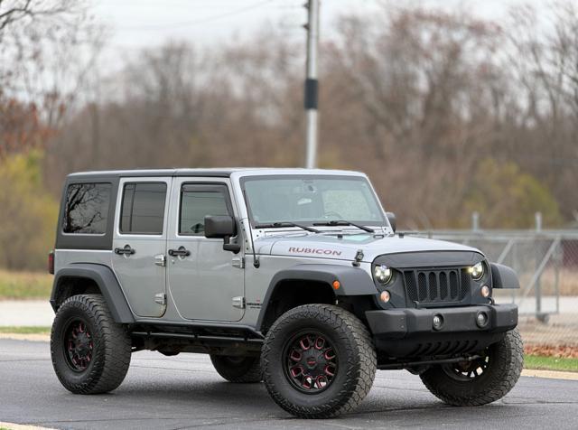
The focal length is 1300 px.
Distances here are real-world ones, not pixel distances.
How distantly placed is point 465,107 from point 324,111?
7.10m

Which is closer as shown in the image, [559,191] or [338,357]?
[338,357]

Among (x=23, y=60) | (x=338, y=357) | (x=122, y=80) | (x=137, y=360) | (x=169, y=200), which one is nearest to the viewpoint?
(x=338, y=357)

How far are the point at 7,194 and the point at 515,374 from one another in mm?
35026

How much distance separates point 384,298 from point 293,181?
6.30 ft

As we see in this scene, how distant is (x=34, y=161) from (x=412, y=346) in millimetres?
40259

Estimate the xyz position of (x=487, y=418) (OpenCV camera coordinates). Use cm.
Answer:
(159, 164, 1048)

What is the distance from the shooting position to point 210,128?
231ft

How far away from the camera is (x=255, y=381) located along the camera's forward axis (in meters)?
13.2

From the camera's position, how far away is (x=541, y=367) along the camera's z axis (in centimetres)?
1486

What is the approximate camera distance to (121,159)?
74812 millimetres

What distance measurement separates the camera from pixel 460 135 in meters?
62.4

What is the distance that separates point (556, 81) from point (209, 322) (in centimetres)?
1846

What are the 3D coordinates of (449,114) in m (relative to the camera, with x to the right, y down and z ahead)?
(7.98, -5.01, 64.88)

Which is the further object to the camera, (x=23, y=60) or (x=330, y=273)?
(x=23, y=60)

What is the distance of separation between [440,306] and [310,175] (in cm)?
197

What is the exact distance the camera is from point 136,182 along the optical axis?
40.0 feet

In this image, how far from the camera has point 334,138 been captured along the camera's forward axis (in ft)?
212

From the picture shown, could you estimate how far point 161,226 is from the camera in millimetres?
11758

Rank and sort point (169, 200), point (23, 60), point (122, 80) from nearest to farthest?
point (169, 200) → point (23, 60) → point (122, 80)

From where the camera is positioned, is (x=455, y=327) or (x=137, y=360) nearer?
(x=455, y=327)

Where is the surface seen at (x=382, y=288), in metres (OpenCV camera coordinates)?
(0.73, 0.57, 10.14)

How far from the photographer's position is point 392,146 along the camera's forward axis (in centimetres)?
6519
